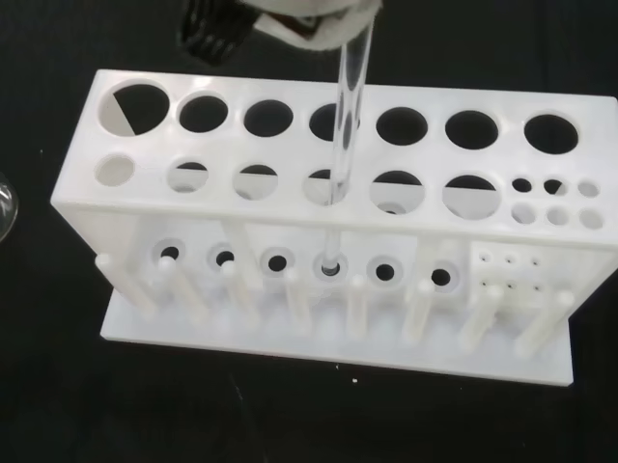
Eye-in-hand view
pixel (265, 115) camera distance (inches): 14.3
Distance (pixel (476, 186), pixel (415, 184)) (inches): 1.3
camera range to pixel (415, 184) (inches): 13.3
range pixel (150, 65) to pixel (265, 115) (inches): 3.5
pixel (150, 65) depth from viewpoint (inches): 15.3
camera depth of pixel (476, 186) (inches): 13.1
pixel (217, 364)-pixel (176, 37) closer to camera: pixel (217, 364)
